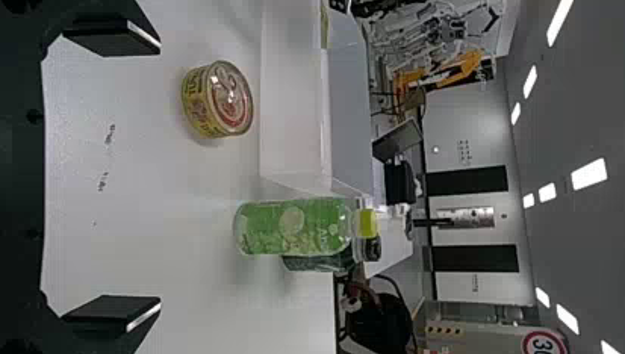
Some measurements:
Let me know the depth of the spot at pixel (438, 279). Round it.
Answer:
7.91 m, roughly.
Give me the depth of the spot at pixel (58, 96). Round it.
Answer:
Its depth is about 0.21 m.
From this vantage point, how far off is the spot at pixel (323, 221)? Round it.
Answer:
Around 0.33 m.
How far back from the lens is the spot at pixel (223, 12)? Round it.
Answer:
The spot at pixel (223, 12) sits about 0.39 m away.
